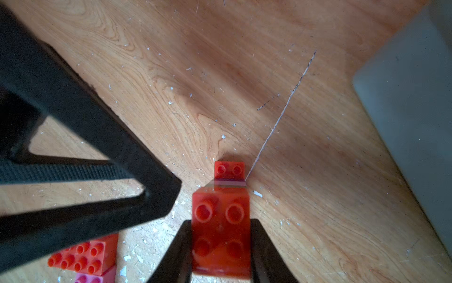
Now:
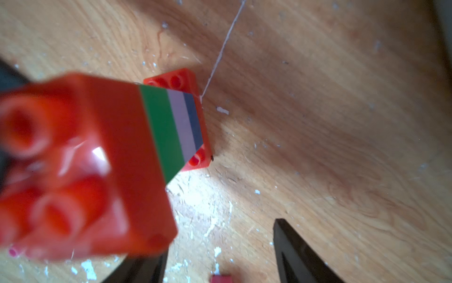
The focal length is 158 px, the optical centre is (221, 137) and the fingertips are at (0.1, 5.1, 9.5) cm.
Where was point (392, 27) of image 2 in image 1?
[364, 152]
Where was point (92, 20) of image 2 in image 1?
[177, 129]
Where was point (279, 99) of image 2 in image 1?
[297, 190]
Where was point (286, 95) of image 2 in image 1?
[301, 187]
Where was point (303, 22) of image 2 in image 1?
[310, 144]
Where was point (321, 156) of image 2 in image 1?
[331, 235]
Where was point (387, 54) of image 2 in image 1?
[364, 168]
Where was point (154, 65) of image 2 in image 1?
[213, 159]
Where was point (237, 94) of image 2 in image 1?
[268, 183]
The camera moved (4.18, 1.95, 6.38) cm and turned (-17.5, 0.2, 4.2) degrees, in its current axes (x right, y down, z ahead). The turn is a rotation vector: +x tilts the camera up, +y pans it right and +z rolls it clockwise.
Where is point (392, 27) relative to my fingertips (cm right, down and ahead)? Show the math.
In image 1: (364, 152)
Lens distortion: small, but non-square pixels can throw off triangulation
Estimated depth ~ 10.5 cm
Right of the camera ~ 11.4 cm
Down from the camera ~ -6.8 cm
Offset = (right, down, depth) - fingertips = (11.4, -6.8, 10.5) - (0.1, 5.1, 9.5) = (11.3, -11.9, 1.0) cm
Is that point where the fingertips would close? no
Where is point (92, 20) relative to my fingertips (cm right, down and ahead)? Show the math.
In image 1: (177, 129)
Lens distortion: small
With the camera's turn undone = (177, 129) rotated by (17.5, -0.2, -4.2) degrees = (171, 82)
Shift in x = 171 - 92 = 79 px
Pixels from centre = 171 - 221 = -50 px
Depth = (focal length * move right - pixels from centre * move ahead) / shift = (158 * 4.18 - (-50) * 6.38) / 79 = (660.44 - (-319)) / 79 = 979.44 / 79 = 12.4 cm
Right of the camera ~ -10.2 cm
Down from the camera ~ -8.6 cm
Offset = (right, down, depth) - fingertips = (-10.2, -8.6, 12.4) - (0.1, 5.1, 9.5) = (-10.3, -13.7, 2.9) cm
Is that point where the fingertips would close? no
